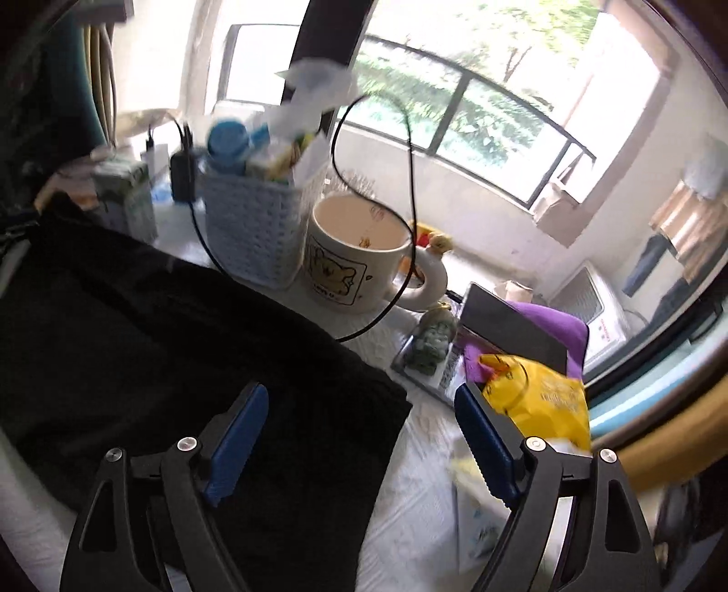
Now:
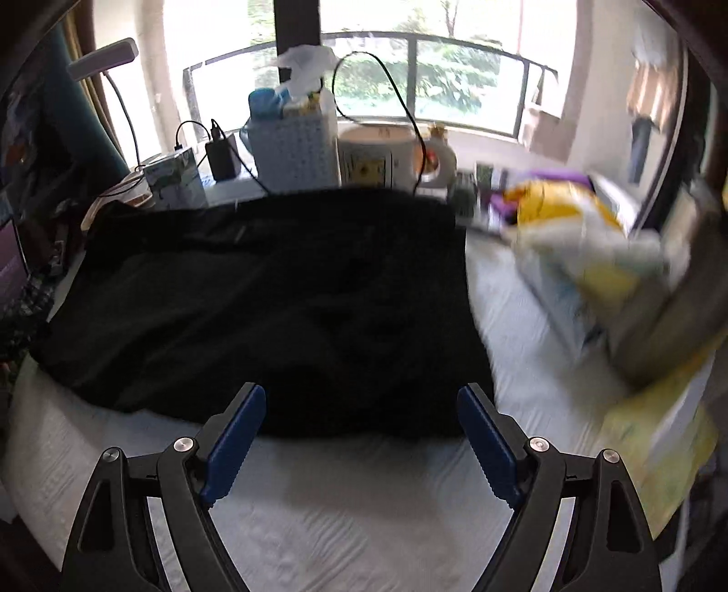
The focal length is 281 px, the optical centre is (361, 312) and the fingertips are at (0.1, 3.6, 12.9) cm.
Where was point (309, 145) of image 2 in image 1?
[268, 221]
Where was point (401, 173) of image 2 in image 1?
[374, 285]
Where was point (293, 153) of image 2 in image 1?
[247, 223]
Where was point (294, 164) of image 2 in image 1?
[246, 237]
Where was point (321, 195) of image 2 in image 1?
[260, 306]
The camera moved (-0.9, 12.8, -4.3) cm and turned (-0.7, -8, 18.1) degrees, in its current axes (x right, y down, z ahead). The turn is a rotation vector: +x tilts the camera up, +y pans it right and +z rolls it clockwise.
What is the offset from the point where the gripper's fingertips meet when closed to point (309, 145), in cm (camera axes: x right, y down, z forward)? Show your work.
Match in image 1: (268, 221)
Lens distortion: too large to triangulate
Estimated depth ≈ 26.5 cm
Right of the camera ≈ -5.7 cm
Down from the camera ≈ -18.2 cm
Offset = (right, down, depth) - fingertips = (-5.7, -18.2, 26.5) - (0.1, 3.6, 12.9) = (-5.8, -21.8, 13.6) cm
Between the fingers? no
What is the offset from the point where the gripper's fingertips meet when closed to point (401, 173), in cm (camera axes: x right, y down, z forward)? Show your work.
Match in image 1: (374, 285)
Lens distortion: too large to triangulate
Estimated depth ≈ 29.4 cm
Right of the camera ≈ 4.7 cm
Down from the camera ≈ -16.1 cm
Offset = (right, down, depth) - fingertips = (4.7, -16.1, 29.4) - (0.1, 3.6, 12.9) = (4.6, -19.7, 16.5) cm
Between the fingers? no
